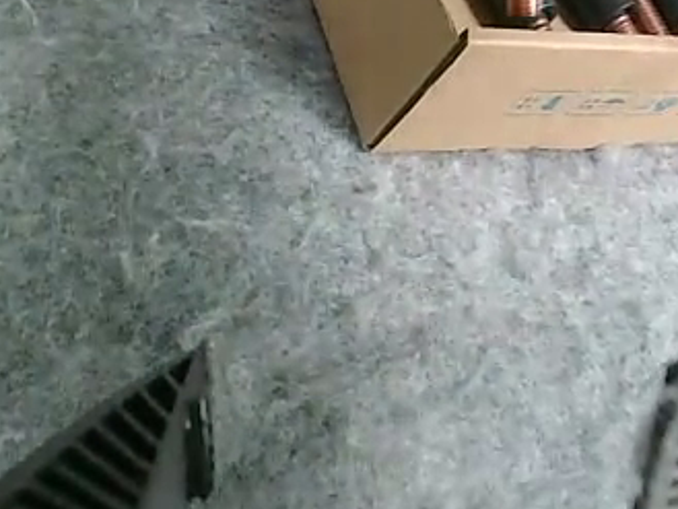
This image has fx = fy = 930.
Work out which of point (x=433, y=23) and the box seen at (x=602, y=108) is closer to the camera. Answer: point (x=433, y=23)
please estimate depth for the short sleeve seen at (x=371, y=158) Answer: I can't see the short sleeve here.
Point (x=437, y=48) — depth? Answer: 22.3 cm
